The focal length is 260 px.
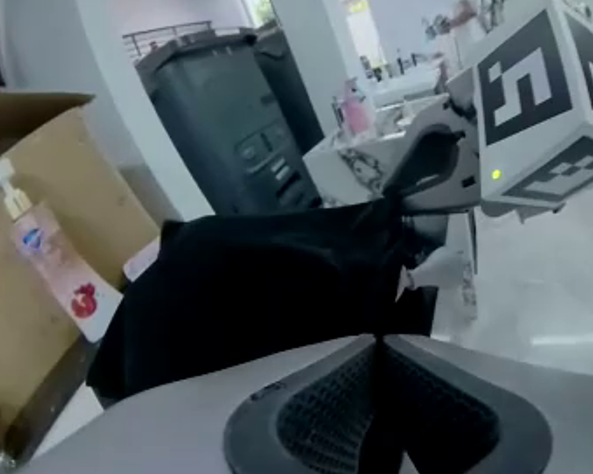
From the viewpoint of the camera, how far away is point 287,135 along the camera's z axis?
122.3cm

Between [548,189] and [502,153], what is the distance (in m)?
0.034

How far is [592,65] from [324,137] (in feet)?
4.555

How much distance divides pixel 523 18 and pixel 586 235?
4.655ft

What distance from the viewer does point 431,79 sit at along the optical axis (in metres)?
1.351

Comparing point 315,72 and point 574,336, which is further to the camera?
point 315,72

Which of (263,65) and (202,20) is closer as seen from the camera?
(263,65)

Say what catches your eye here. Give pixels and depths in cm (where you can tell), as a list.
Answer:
- dark bin (226, 119): 97.9 cm
- pump bottle (51, 250)

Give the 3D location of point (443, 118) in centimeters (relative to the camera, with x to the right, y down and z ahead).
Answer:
(10.4, -8.8, 16.1)

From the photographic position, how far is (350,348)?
99mm

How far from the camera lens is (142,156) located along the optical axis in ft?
2.212

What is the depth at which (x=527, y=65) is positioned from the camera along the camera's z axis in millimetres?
70

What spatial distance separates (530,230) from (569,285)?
38.5 centimetres

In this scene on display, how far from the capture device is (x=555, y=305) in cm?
69.9

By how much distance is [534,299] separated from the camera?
770mm

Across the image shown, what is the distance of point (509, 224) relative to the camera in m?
1.078

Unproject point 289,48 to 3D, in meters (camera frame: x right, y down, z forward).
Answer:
(-0.088, -0.988, 1.226)

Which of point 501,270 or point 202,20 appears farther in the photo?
point 202,20
